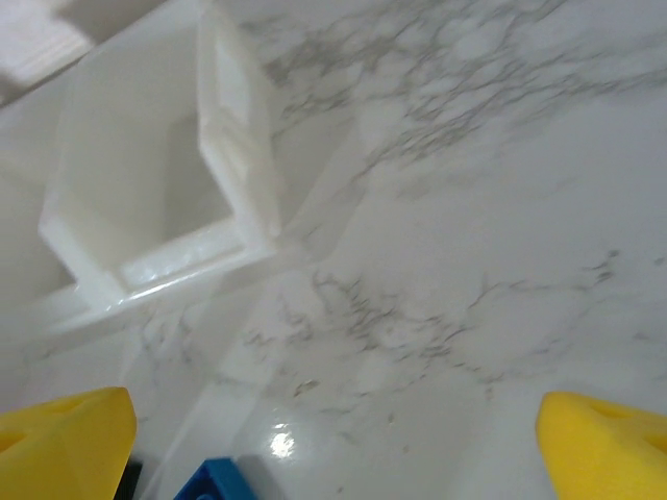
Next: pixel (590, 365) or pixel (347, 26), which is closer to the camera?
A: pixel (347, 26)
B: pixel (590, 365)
B
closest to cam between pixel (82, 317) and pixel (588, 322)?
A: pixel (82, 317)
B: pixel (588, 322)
B
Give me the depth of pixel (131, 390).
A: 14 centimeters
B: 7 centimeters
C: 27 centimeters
C
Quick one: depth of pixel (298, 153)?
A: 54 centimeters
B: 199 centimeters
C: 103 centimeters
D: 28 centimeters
D
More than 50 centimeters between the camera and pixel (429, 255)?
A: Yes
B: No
B
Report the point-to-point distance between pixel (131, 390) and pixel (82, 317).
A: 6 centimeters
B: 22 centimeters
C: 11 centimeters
A
